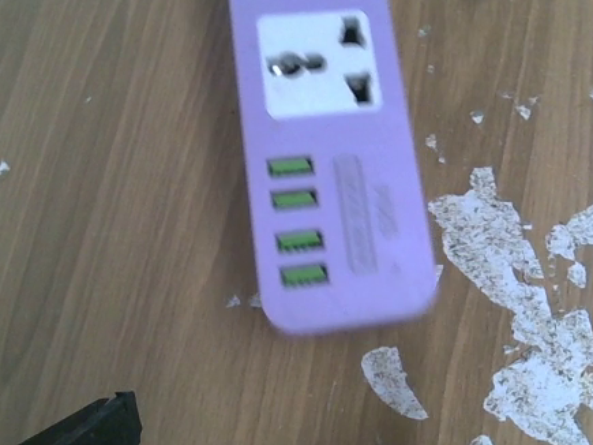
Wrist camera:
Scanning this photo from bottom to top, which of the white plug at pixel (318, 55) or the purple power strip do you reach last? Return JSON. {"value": "the white plug"}
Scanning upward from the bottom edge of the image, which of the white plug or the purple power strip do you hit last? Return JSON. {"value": "the white plug"}
